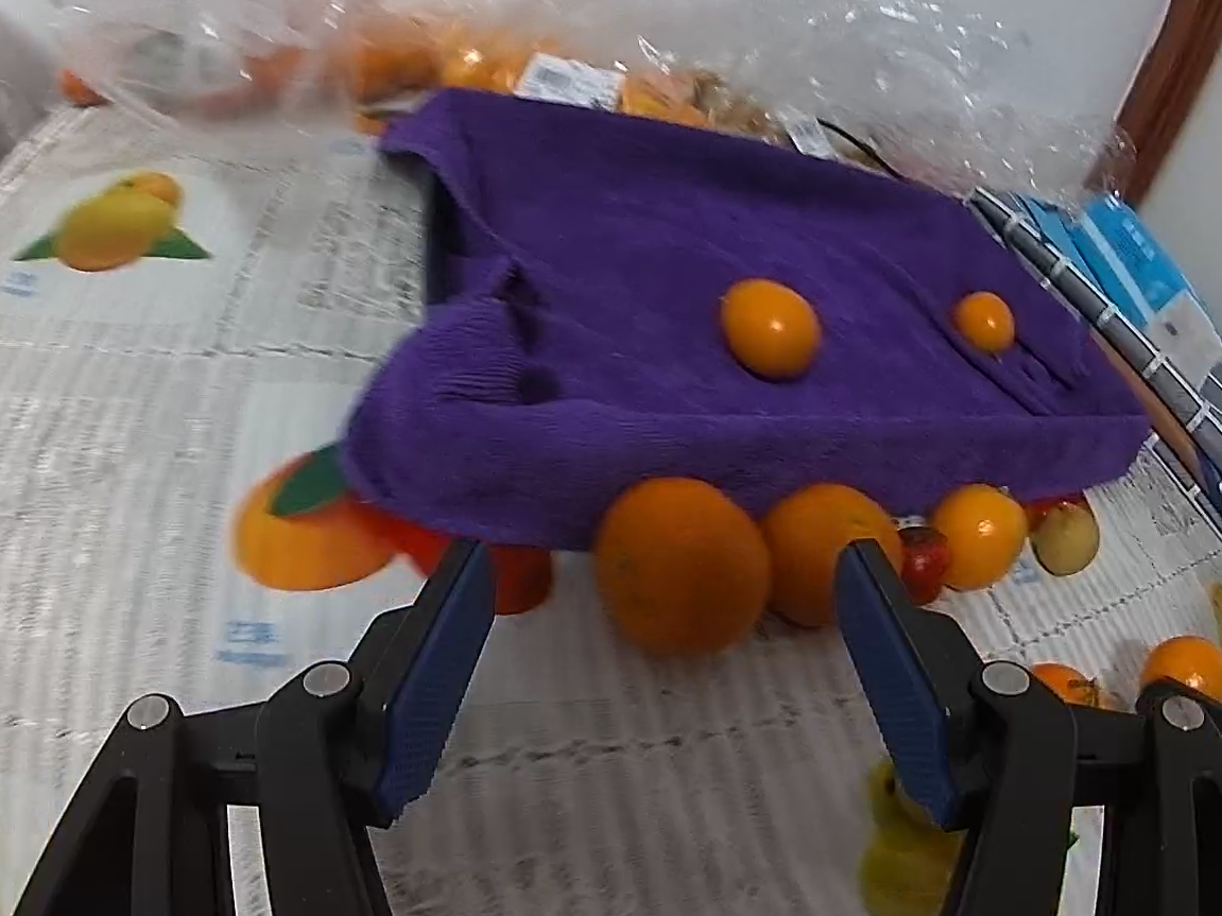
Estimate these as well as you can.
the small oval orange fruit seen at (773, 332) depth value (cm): 22.1
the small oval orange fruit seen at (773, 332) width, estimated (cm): 3.7
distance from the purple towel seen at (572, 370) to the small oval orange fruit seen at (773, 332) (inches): 2.7
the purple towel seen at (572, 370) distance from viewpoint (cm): 20.1
